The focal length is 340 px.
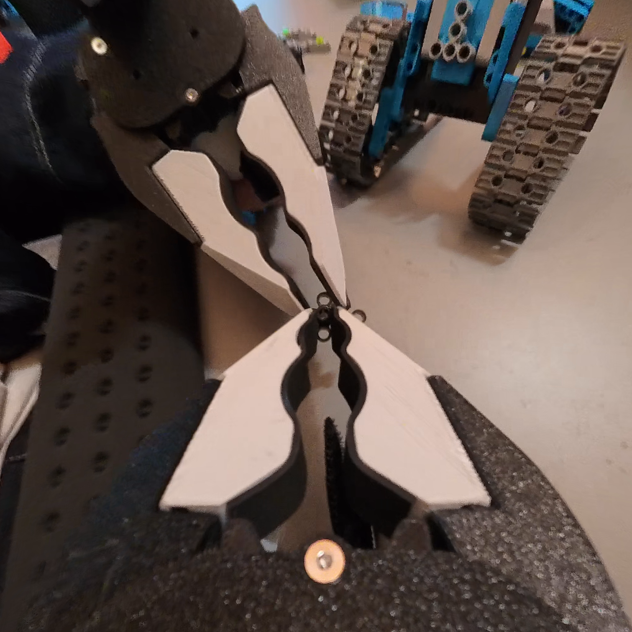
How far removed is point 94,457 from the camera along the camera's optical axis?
17.0 centimetres

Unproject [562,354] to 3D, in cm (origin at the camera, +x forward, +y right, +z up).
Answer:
(17.2, 13.1, -2.1)

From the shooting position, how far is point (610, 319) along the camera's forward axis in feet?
0.581

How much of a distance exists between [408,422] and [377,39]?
23.9cm

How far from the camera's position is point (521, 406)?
16.2cm

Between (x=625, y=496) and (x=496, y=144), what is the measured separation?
0.605 ft

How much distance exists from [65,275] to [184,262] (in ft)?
0.276

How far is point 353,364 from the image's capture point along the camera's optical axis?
9.9 centimetres

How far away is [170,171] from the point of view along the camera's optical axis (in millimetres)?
161

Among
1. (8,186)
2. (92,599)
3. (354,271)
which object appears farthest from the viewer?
(8,186)

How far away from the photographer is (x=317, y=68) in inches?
15.27

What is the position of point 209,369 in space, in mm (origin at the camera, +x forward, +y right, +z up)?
(210, -65, -35)

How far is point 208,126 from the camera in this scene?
0.175 m

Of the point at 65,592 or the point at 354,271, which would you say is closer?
the point at 65,592

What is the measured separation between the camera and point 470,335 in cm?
18.8

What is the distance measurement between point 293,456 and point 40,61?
34.3 cm

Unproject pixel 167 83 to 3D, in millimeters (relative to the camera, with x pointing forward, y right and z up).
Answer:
(157, -63, 98)

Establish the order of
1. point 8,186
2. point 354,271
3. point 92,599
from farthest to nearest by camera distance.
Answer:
1. point 8,186
2. point 354,271
3. point 92,599

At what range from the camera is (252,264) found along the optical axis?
157mm

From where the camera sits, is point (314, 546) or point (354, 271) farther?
point (354, 271)

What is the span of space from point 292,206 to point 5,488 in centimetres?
26.3

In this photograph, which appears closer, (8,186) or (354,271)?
(354,271)

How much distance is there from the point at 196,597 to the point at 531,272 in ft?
0.743
